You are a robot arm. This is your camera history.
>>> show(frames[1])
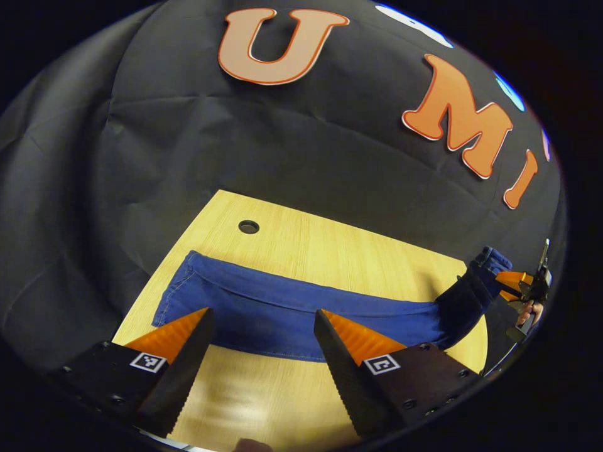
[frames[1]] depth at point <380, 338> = 9.7 centimeters
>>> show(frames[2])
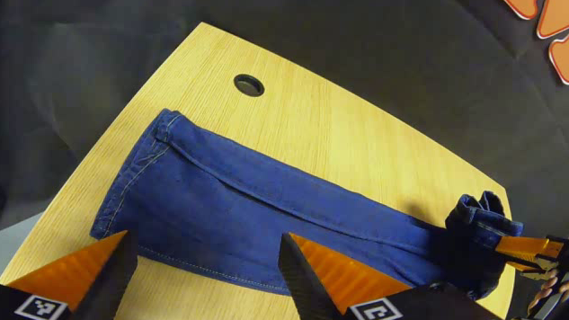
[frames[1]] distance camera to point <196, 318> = 10.9 centimeters
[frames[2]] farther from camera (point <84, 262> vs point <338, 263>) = point <338, 263>
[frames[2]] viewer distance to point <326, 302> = 9.6 centimeters
